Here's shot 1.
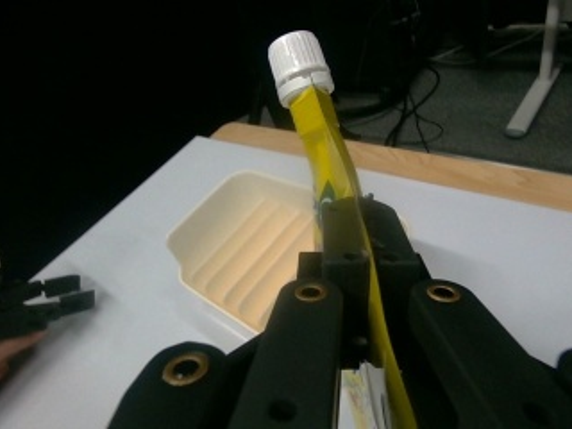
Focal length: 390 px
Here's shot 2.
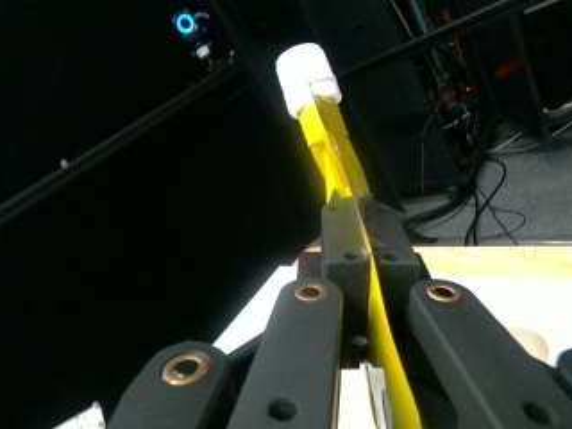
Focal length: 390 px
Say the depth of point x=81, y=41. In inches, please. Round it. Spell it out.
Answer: forty-seven inches
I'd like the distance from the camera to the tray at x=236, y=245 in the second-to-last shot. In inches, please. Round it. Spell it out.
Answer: seventeen inches
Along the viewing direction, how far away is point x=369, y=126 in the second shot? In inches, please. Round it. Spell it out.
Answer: sixty-six inches
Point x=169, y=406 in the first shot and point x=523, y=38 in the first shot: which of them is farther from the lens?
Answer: point x=523, y=38 in the first shot
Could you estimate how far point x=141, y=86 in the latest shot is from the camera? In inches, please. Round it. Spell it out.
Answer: fifty-one inches
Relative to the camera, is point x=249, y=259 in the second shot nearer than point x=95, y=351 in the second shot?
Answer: no
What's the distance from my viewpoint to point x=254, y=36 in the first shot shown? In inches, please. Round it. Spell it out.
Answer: sixty inches
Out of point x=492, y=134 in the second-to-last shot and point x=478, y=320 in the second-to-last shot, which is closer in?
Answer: point x=478, y=320 in the second-to-last shot
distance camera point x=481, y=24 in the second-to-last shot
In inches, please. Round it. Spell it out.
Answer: fifty-nine inches
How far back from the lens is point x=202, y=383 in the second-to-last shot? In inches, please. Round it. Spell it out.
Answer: two inches
